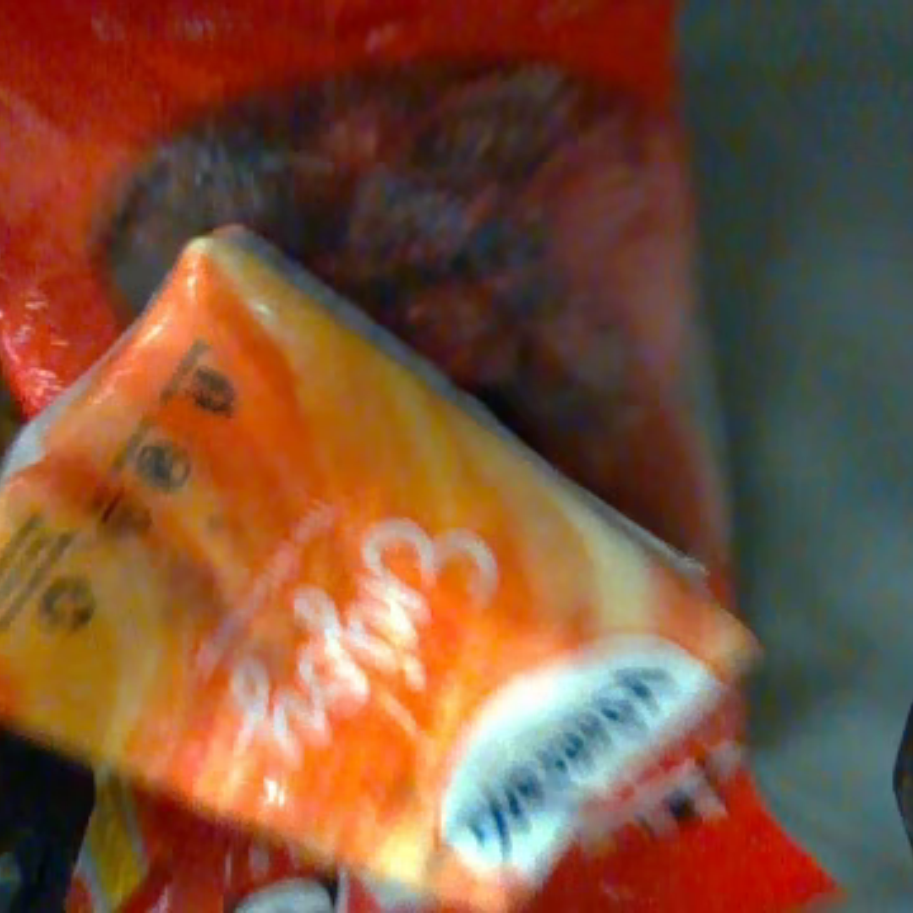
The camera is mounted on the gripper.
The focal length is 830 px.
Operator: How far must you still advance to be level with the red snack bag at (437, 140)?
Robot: 3.7 cm forward.
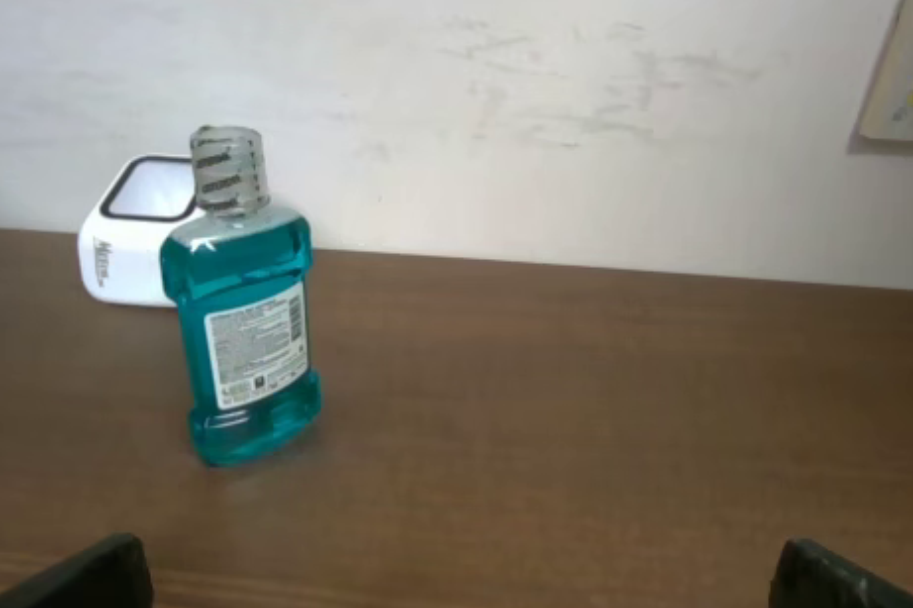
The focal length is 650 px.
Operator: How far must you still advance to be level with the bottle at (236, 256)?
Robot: 22.0 cm forward.
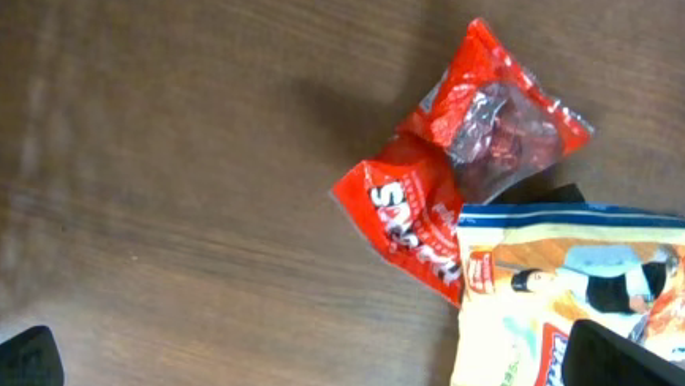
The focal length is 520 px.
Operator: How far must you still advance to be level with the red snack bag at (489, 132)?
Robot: 21.7 cm forward.
